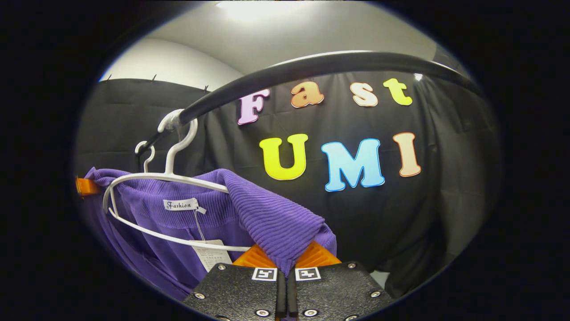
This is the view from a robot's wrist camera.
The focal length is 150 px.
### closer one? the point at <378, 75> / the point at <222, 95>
the point at <222, 95>

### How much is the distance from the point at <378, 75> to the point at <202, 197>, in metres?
1.343 m

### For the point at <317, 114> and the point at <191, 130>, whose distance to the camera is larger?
the point at <317, 114>

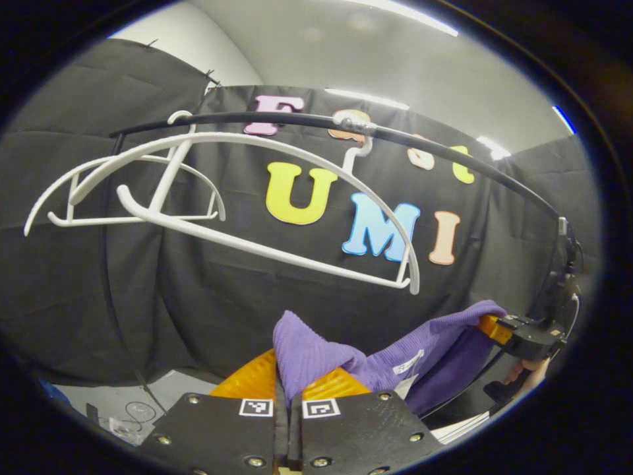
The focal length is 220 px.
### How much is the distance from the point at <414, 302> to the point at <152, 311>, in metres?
1.369 m

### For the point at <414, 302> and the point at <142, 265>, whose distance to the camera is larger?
the point at <414, 302>

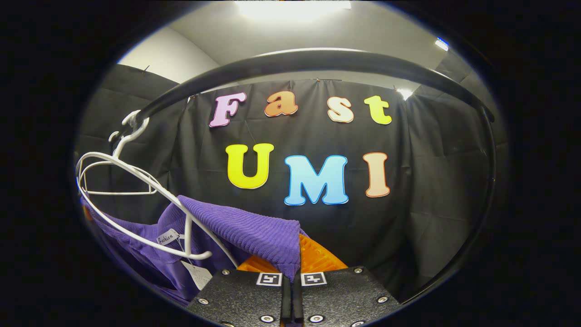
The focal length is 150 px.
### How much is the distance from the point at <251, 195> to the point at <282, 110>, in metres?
0.687 m

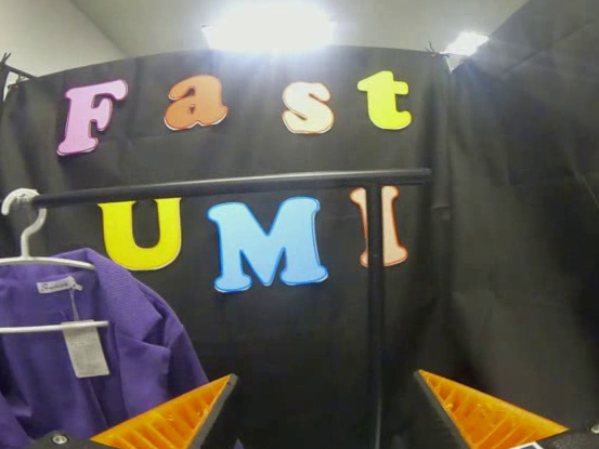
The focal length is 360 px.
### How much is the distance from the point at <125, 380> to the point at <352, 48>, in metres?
1.466 m

